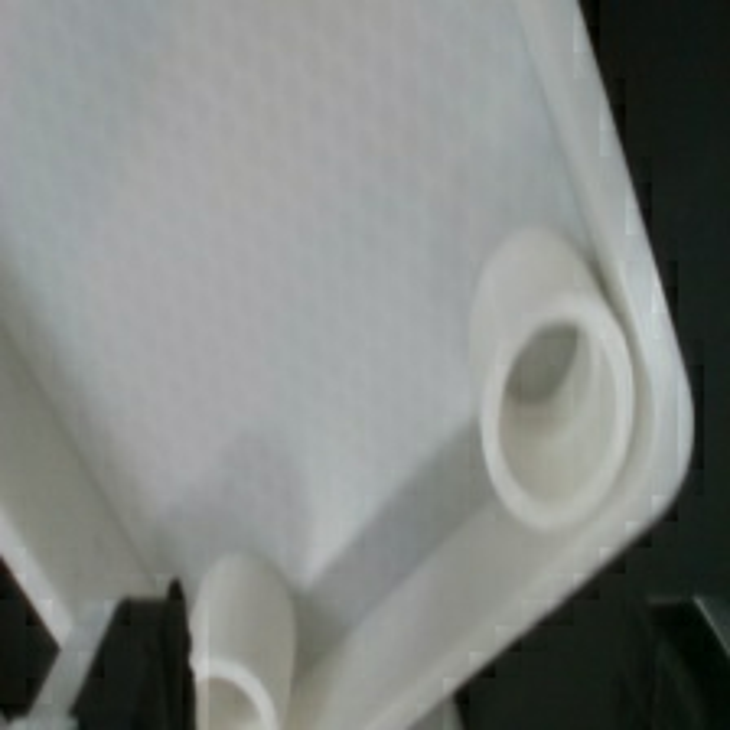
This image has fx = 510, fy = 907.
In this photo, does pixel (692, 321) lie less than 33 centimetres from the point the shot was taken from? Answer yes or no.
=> Yes
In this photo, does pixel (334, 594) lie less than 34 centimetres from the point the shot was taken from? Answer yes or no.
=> Yes
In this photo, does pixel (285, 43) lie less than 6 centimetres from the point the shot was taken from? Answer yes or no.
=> No
